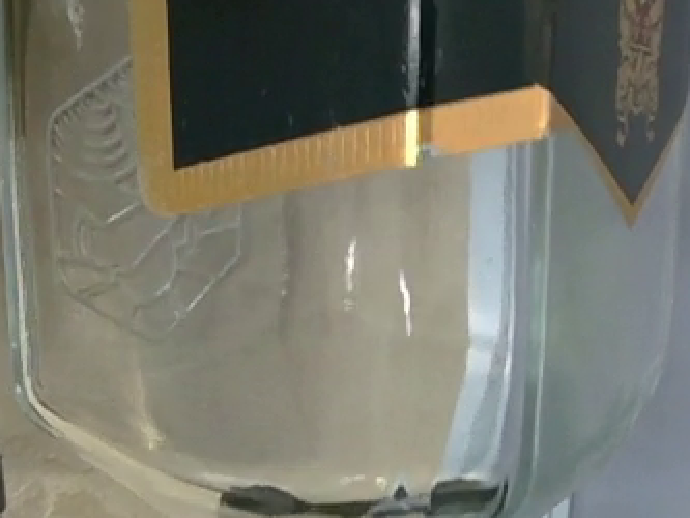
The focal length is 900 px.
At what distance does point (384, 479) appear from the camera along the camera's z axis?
0.105 m

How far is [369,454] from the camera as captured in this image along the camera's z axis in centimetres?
10.5

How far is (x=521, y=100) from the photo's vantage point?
9.1 centimetres

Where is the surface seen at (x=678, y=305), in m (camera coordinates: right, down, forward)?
(0.094, 0.013, 0.251)

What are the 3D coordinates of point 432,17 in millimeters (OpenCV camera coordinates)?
(9, -23, 90)

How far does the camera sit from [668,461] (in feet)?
0.806

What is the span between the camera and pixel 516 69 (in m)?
0.091

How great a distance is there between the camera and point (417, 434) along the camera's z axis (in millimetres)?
103

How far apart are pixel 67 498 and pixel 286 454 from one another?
0.139 m

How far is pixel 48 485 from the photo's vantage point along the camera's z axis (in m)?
0.226

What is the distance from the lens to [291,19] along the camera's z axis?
0.095m

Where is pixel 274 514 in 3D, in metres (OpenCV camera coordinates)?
(-0.009, 0.032, 0.111)

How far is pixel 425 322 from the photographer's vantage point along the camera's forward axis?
10.2 cm
